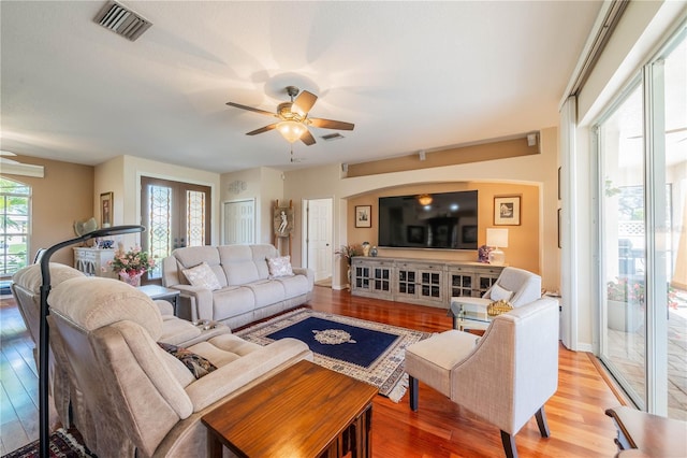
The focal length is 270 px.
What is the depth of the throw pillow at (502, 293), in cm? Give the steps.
Edge pixels: (489, 292), (513, 292)
Physical size: about 25.9 cm
Size in pixels = 513 - 489 = 24 px
Distance from the camera = focal length * physical size / size in pixels = 270 * 25.9 / 24 = 291.4 cm
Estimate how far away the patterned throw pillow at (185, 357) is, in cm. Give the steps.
Edge pixels: (158, 343), (199, 379)
Physical size: about 24.8 cm
Size in pixels = sqrt((199 - 158)^2 + (379 - 343)^2) = 55 px
Distance from the camera = focal length * physical size / size in pixels = 270 * 24.8 / 55 = 121.7 cm
